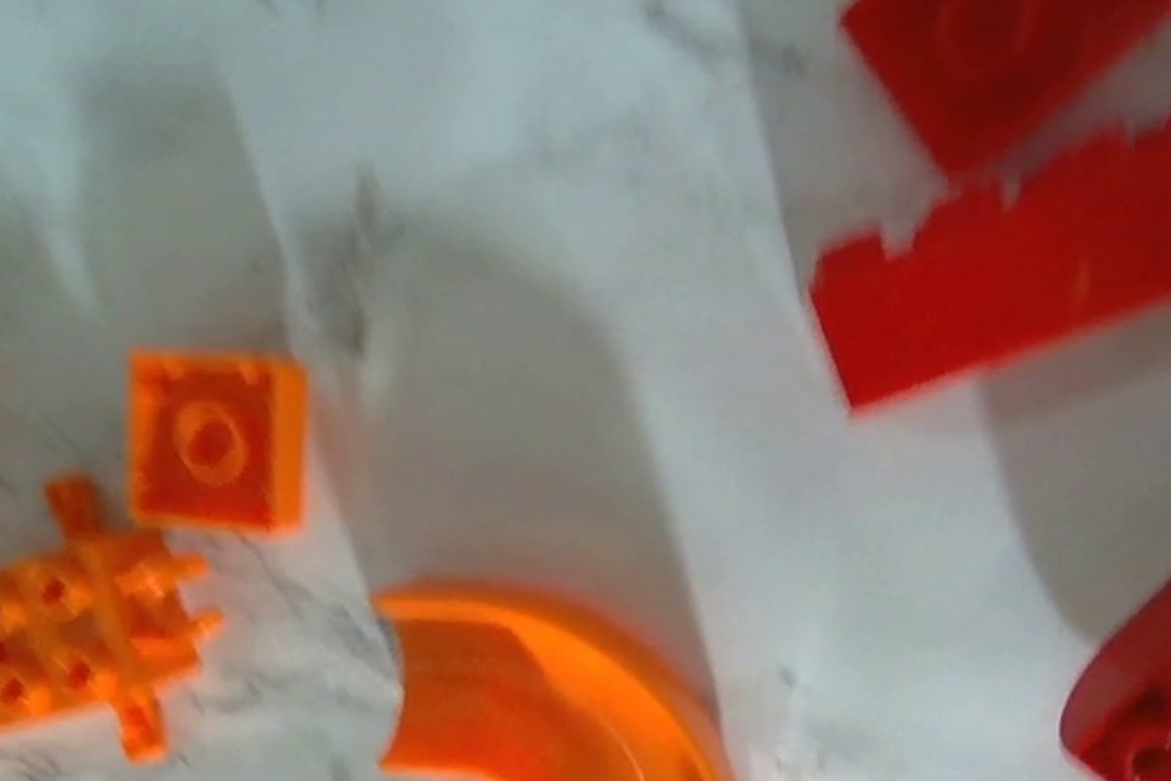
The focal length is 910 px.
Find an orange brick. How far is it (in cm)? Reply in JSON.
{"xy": [216, 419], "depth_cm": 16.5}
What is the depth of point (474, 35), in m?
0.159
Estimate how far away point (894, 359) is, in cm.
12.0
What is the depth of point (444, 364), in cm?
16.7
